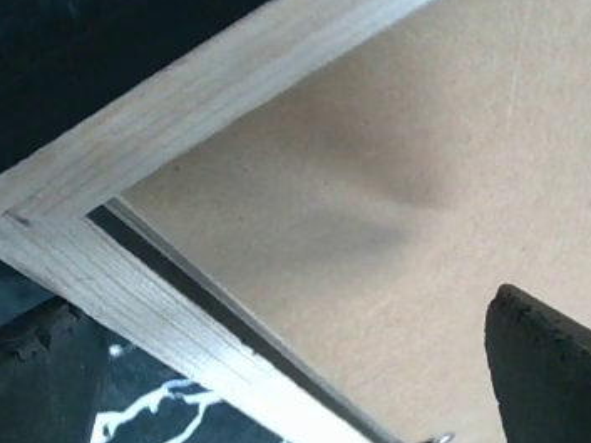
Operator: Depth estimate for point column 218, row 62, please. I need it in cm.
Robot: Roughly 10.7 centimeters from the viewpoint.
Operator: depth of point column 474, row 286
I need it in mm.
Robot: It's about 196 millimeters away.
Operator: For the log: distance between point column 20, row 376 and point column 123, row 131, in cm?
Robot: Around 3.9 centimeters, point to point.
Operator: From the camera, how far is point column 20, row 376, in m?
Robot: Depth: 0.103 meters.
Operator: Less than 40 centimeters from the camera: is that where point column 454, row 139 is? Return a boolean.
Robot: true
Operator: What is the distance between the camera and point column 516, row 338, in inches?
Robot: Around 5.1 inches.
